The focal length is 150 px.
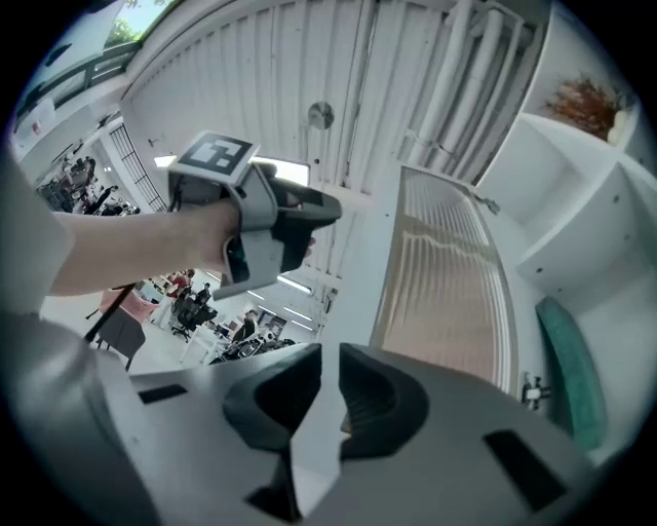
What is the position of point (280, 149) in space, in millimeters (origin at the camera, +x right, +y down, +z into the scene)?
(-522, -1294, 1470)

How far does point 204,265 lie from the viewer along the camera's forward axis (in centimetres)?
11.4

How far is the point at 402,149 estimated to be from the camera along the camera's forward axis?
1.079 metres

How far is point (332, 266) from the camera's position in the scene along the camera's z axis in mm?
3010

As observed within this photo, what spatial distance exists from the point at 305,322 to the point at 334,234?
3.115 metres

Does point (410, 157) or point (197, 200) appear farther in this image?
point (410, 157)

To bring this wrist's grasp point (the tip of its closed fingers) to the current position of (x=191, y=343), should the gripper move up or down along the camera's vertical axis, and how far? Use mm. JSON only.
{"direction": "down", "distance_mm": 1666}

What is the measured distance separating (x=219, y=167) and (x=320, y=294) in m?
3.748

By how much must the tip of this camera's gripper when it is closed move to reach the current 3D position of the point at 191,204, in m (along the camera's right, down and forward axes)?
(-0.133, -0.115, 0.018)

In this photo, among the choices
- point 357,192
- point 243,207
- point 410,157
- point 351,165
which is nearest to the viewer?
point 243,207

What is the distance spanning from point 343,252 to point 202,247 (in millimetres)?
2472

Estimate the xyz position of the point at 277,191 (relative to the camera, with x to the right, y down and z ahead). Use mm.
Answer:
(-49, -72, 141)

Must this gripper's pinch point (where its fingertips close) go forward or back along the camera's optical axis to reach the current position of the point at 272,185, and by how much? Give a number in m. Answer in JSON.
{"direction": "forward", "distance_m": 0.029}

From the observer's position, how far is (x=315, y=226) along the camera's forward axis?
0.191m

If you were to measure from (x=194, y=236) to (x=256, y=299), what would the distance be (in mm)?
4845

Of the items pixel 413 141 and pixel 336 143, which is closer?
pixel 413 141

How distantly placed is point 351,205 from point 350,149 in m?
0.561

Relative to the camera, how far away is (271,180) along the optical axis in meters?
0.132

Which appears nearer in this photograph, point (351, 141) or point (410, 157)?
point (410, 157)

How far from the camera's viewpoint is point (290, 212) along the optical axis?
148 millimetres

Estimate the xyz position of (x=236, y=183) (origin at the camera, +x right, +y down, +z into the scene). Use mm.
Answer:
(-69, -62, 100)

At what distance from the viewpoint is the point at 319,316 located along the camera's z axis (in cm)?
429.6

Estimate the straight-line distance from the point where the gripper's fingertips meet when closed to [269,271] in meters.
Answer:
0.066

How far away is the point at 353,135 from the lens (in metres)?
1.154

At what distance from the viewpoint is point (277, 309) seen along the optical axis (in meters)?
4.437

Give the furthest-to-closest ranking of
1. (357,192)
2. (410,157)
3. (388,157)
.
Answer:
(357,192) → (388,157) → (410,157)

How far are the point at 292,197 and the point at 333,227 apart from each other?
82.38 inches
